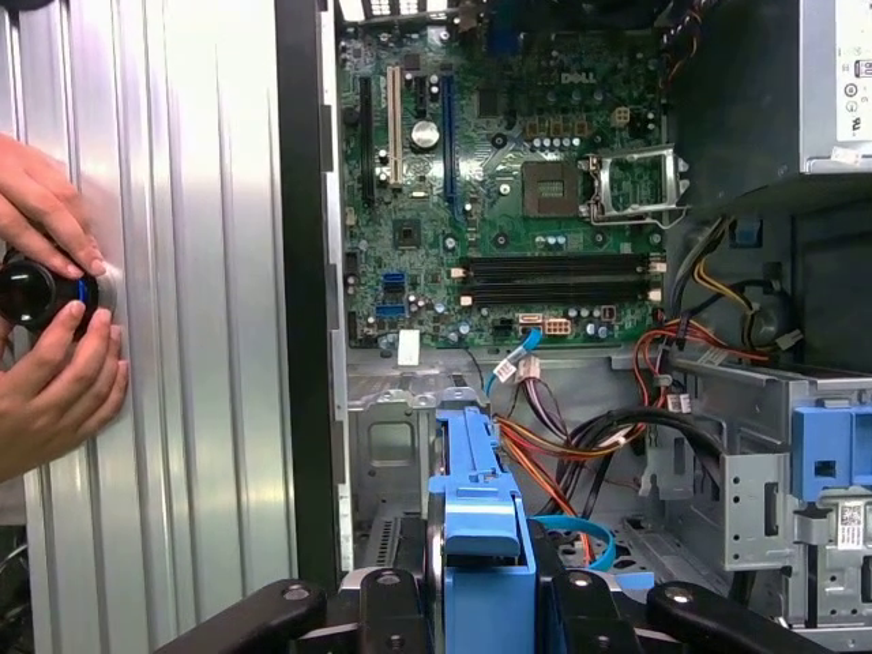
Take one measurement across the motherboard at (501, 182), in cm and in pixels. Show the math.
True size ≈ 22.6 cm
Edges: (500, 47), (504, 344)
Size in pixels = √((504 − 500)² + (344 − 47)²) = 297 px
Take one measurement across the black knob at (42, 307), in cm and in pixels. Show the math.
True size ≈ 4.6 cm
Edges: (34, 333), (53, 273)
Size in pixels = √((53 − 34)² + (333 − 273)²) = 63 px
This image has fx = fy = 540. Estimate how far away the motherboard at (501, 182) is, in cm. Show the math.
Distance from the camera = focal length × true size ÷ size in pixels = 540 × 22.6 ÷ 297 = 41.1 cm
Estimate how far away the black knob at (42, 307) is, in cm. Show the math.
Distance from the camera = focal length × true size ÷ size in pixels = 540 × 4.6 ÷ 63 = 39.4 cm
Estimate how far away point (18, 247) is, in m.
0.382
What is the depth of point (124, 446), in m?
0.435
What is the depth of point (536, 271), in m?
0.409
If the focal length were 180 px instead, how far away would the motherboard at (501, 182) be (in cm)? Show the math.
Distance from the camera = focal length × true size ÷ size in pixels = 180 × 22.6 ÷ 297 = 13.7 cm
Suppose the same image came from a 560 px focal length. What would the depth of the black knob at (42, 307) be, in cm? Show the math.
Distance from the camera = focal length × true size ÷ size in pixels = 560 × 4.6 ÷ 63 = 40.9 cm
